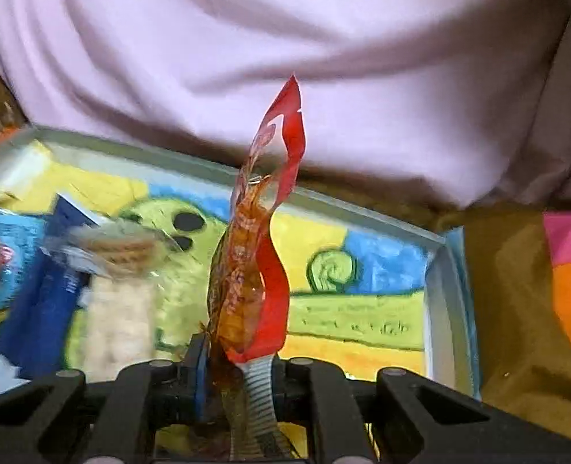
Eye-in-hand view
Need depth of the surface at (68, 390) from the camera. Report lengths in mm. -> around 73 mm
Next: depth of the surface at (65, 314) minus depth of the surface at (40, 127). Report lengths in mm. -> around -98 mm
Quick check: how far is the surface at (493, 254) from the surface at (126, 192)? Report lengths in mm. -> around 276 mm
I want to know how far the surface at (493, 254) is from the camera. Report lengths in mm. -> around 274 mm
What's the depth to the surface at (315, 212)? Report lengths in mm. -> around 322 mm
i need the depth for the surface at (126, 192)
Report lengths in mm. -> around 312 mm
